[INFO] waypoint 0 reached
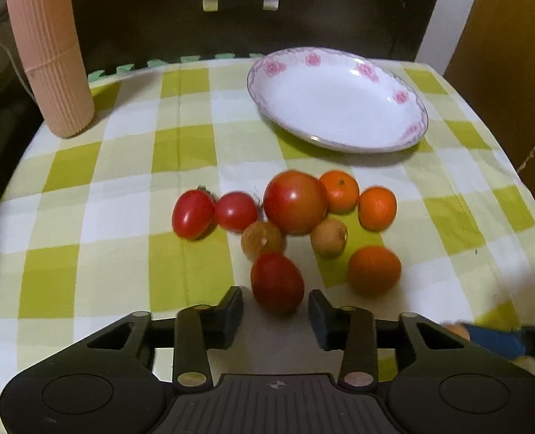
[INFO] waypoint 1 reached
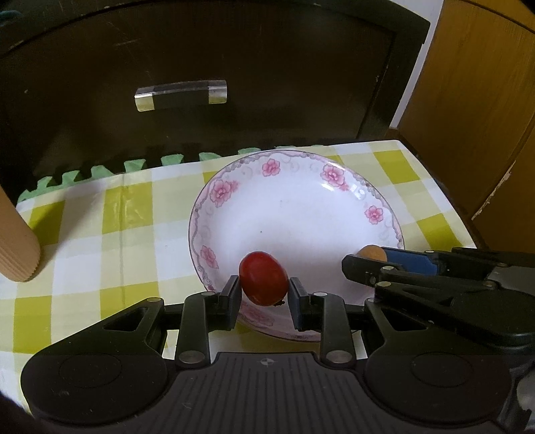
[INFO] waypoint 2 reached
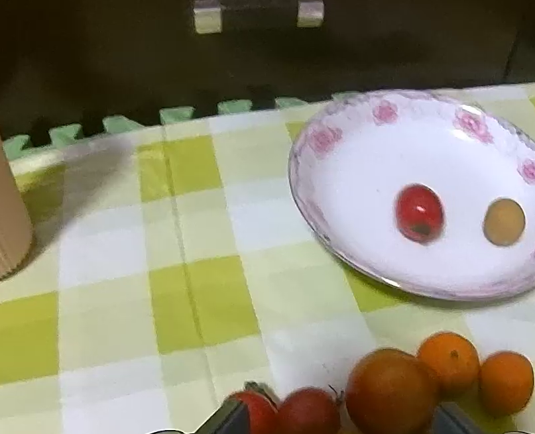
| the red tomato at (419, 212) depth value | 0.28 m. |
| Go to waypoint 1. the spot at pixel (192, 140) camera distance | 0.27 m. |
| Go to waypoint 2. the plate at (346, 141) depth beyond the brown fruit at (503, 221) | 0.06 m. |
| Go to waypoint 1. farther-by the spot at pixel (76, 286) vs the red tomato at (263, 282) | 0.03 m. |
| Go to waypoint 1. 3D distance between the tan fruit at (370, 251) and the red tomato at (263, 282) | 0.09 m. |
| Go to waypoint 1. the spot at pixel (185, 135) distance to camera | 0.26 m. |
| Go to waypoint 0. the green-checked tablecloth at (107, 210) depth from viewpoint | 0.19 m. |
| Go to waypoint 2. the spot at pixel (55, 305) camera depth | 0.27 m. |
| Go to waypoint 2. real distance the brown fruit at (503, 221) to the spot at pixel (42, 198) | 0.31 m. |
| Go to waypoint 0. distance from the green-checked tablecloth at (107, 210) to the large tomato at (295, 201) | 0.14 m. |
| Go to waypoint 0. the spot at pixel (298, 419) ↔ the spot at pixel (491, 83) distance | 0.95 m. |
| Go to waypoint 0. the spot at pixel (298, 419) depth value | 0.05 m. |
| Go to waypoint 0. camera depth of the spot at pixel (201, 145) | 0.24 m. |
